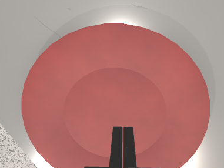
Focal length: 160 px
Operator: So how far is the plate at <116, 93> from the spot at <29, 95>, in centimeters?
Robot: 11.5 centimeters.
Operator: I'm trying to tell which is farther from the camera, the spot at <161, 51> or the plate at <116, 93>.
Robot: The plate at <116, 93>.
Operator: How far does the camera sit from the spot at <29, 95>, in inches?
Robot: 8.6 inches.
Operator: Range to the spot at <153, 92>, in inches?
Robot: 8.5 inches.
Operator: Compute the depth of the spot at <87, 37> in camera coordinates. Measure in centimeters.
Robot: 18.8 centimeters.
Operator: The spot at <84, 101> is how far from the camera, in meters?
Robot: 0.228 meters.
